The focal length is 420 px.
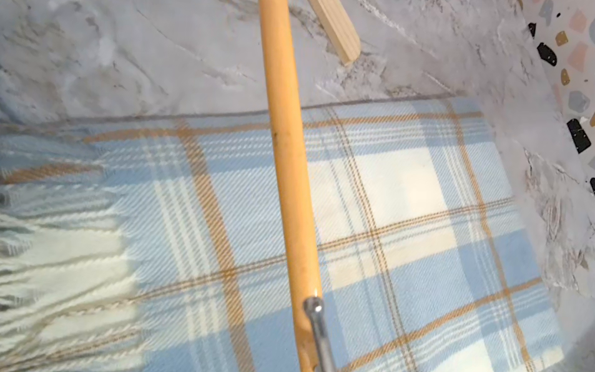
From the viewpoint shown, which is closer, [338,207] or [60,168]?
[60,168]

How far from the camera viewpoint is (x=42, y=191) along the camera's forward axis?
287mm

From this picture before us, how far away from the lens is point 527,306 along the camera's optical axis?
1.450 feet

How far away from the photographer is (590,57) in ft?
2.132

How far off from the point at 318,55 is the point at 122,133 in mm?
204

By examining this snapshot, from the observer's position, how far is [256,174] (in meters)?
0.345

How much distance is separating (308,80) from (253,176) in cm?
12.3

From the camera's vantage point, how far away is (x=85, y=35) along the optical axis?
0.339m

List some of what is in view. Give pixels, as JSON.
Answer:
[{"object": "orange wooden hanger", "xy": [285, 120]}]

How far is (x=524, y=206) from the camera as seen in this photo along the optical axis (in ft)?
1.703

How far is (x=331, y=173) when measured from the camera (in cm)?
37.9

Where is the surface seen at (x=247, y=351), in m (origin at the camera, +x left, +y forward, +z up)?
(0.033, 0.301, -0.111)

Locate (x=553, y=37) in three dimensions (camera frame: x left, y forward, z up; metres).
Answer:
(-0.453, 0.694, 0.245)

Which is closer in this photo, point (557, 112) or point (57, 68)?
point (57, 68)

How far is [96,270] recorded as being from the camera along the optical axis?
0.928 ft

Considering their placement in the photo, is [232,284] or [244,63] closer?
[232,284]

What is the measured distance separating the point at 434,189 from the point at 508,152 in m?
0.179

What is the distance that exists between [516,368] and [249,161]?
0.342 metres
